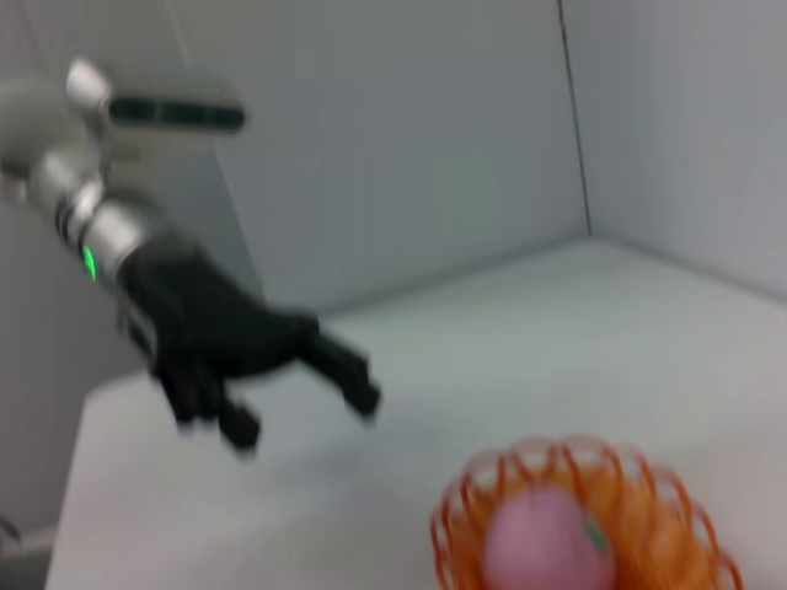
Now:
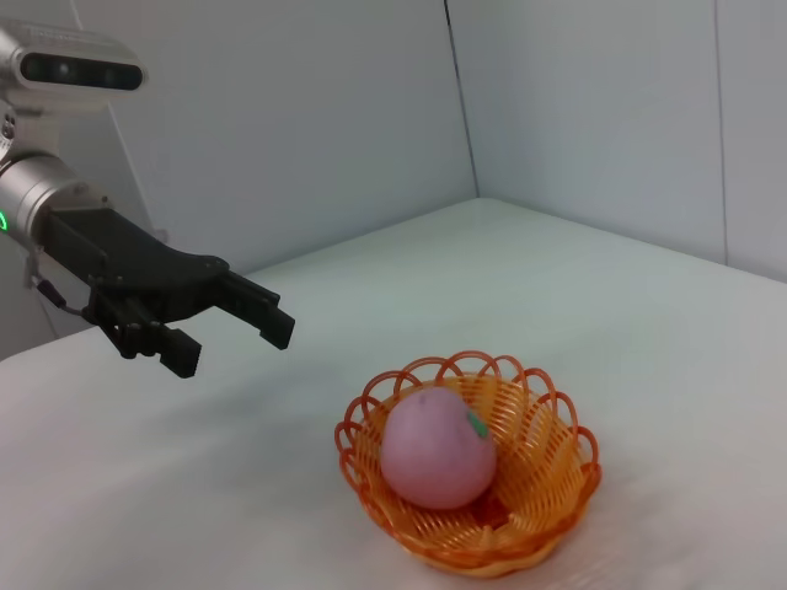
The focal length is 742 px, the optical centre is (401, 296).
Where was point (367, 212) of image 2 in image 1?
[469, 249]
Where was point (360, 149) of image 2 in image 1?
[466, 185]
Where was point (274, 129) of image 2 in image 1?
[378, 164]
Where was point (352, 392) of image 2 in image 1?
[449, 463]
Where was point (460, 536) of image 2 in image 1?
out of view
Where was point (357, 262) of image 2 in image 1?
[457, 305]
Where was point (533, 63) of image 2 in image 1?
[660, 100]
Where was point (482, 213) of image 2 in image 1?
[594, 255]
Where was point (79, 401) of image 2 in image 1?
[172, 444]
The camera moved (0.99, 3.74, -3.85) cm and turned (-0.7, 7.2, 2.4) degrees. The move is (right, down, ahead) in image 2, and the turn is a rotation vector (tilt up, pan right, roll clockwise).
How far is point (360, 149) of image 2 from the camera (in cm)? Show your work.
In image 1: (466, 185)
Lens distortion: small
With the camera's turn undone = (466, 185) rotated by (0.7, -7.2, -2.4) degrees = (368, 175)
Parallax in y = 175 − 149 = 26 px
Pixels from centre = 175 − 296 = -121 px
Depth = (focal length × move down − pixels from centre × move ahead) / parallax = (742 × 3.74 − (-121) × (-3.85)) / 26 = (2775.08 − 465.85) / 26 = 2309.23 / 26 = 88.8 cm
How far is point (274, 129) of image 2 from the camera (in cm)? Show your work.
In image 1: (378, 164)
Lens distortion: small
With the camera's turn undone = (378, 164) rotated by (0.7, -7.2, -2.4) degrees = (278, 156)
Parallax in y = 156 − 129 = 27 px
Pixels from centre = 156 − 296 = -140 px
Depth = (focal length × move down − pixels from centre × move ahead) / parallax = (742 × 3.74 − (-140) × (-3.85)) / 27 = (2775.08 − 539) / 27 = 2236.08 / 27 = 82.8 cm
